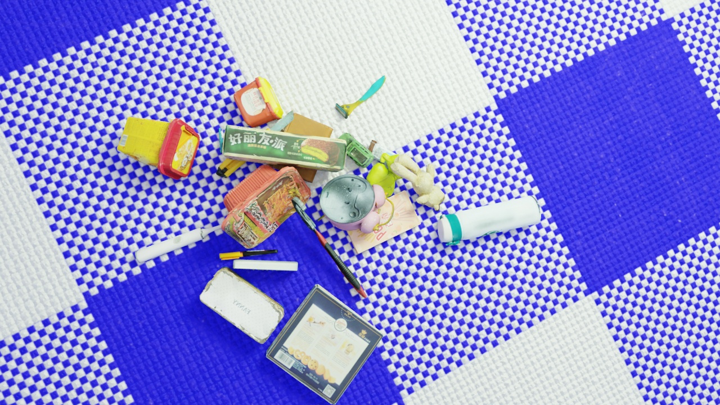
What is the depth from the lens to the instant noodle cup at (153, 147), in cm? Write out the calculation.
Edges: (123, 130), (195, 156)
Physical size across the line of sight ≈ 15.8 cm
Size in pixels = √((195 - 123)² + (156 - 130)²) = 77 px
Focal length ≈ 520 px
Depth = focal length · physical size / size in pixels = 520 · 15.8 / 77 = 106.7 cm
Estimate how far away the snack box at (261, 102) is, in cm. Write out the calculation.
Edges: (255, 78), (275, 119)
Physical size across the line of sight ≈ 9.9 cm
Size in pixels = √((275 - 255)² + (119 - 78)²) = 46 px
Depth = focal length · physical size / size in pixels = 520 · 9.9 / 46 = 111.9 cm
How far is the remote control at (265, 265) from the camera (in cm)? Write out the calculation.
Edges: (233, 264), (297, 266)
Physical size across the line of sight ≈ 13.7 cm
Size in pixels = √((297 - 233)² + (266 - 264)²) = 64 px
Depth = focal length · physical size / size in pixels = 520 · 13.7 / 64 = 111.3 cm
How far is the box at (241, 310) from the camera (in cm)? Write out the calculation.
Edges: (208, 281), (275, 328)
Physical size across the line of sight ≈ 17.1 cm
Size in pixels = √((275 - 208)² + (328 - 281)²) = 82 px
Depth = focal length · physical size / size in pixels = 520 · 17.1 / 82 = 108.4 cm
